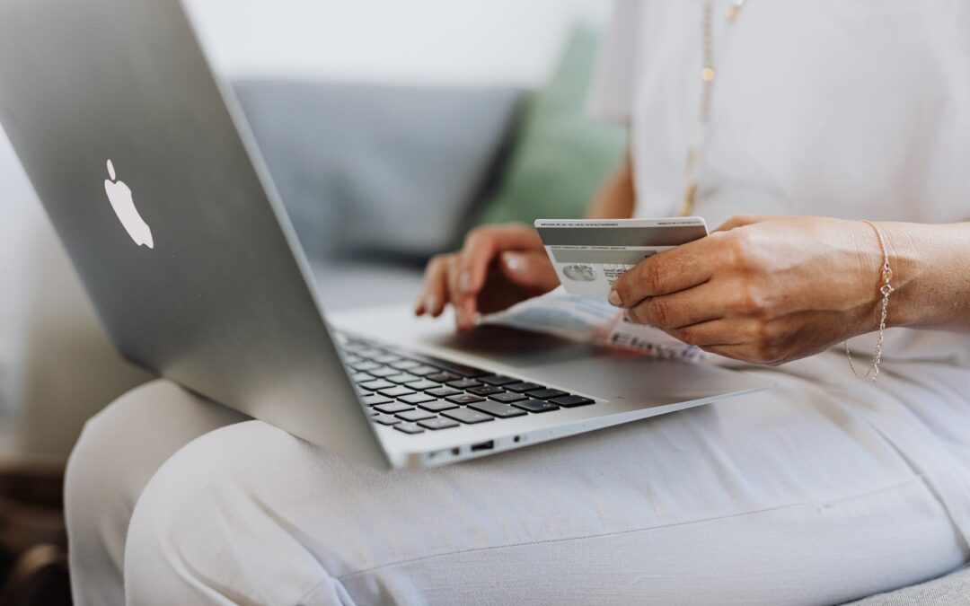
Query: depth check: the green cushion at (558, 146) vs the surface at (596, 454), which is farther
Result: The green cushion at (558, 146)
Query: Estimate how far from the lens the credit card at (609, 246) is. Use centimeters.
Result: Approximately 66.1 cm
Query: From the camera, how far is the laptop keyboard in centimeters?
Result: Approximately 68.4 cm
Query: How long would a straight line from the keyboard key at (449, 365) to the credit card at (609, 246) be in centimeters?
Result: Approximately 15.3 cm
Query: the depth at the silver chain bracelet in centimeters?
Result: Approximately 67.6 cm
